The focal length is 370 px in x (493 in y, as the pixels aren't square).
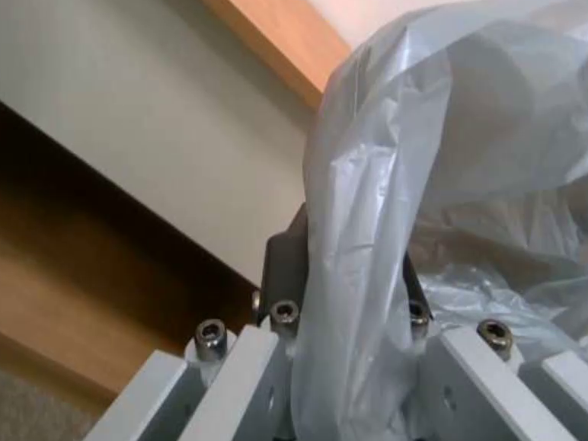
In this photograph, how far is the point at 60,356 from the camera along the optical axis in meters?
0.42

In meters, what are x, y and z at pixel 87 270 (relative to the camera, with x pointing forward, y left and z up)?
(0.494, 0.276, -0.050)

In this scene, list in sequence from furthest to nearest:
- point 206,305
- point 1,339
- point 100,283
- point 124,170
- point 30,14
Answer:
point 206,305 → point 100,283 → point 1,339 → point 124,170 → point 30,14

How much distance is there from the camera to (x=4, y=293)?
41.3 centimetres

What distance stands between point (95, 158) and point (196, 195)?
8.0 cm

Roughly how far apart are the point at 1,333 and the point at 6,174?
0.601 feet

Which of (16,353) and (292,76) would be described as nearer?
(292,76)

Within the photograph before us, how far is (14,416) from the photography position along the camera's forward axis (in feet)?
1.35

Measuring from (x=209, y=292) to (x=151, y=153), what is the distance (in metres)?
0.36

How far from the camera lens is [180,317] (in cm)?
55.4

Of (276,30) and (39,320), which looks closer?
(276,30)

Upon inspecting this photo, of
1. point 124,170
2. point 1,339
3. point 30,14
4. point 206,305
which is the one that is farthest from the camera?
point 206,305

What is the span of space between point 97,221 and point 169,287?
12.7 centimetres

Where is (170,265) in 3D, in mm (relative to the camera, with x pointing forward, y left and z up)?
(595, 197, -54)

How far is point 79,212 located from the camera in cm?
53.4

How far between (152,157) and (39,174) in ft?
1.13

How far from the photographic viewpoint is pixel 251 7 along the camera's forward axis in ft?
0.79

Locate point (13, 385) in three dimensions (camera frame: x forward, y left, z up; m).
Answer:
(0.424, 0.325, -0.144)

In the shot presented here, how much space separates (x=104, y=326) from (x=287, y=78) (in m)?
0.37

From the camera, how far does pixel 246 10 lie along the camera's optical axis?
9.12 inches

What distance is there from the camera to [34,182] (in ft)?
1.68

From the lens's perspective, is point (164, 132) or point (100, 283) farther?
point (100, 283)

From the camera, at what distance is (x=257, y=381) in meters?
0.08
